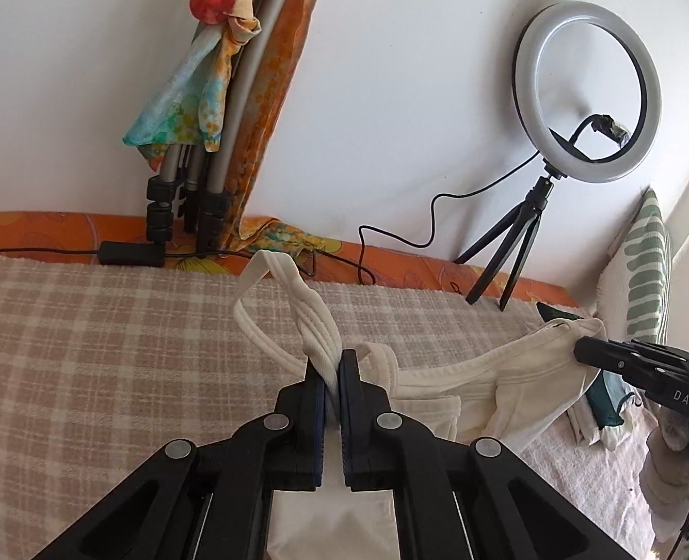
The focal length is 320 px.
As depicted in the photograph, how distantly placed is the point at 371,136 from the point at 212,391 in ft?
0.944

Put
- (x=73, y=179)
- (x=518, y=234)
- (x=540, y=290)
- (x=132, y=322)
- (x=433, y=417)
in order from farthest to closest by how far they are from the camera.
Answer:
1. (x=540, y=290)
2. (x=518, y=234)
3. (x=73, y=179)
4. (x=132, y=322)
5. (x=433, y=417)

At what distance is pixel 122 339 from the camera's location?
0.193 meters

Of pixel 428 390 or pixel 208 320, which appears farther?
pixel 208 320

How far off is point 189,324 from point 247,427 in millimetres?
185

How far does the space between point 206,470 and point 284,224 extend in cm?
31.2

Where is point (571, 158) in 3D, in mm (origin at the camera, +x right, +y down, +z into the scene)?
(303, -159, 320)

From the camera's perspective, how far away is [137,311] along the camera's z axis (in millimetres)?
216

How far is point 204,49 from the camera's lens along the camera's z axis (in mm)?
152

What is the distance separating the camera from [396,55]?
25.3 centimetres

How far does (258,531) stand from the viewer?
4.7cm

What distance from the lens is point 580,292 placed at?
78.4cm

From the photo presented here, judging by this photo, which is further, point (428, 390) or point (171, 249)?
point (171, 249)

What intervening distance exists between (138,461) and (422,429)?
17.6 cm

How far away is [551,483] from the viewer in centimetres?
23.6

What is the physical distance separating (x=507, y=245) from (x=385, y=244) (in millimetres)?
174

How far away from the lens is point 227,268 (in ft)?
0.970

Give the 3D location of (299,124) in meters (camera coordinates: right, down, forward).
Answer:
(-0.044, -0.153, 0.284)

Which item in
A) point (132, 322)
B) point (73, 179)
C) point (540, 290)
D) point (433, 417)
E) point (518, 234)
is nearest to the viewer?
point (433, 417)

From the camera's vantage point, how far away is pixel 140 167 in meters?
0.258

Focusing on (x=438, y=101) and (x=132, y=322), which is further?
(x=438, y=101)

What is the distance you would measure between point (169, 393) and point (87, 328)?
8.7 cm

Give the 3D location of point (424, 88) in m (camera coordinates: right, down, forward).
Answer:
(0.087, -0.203, 0.286)
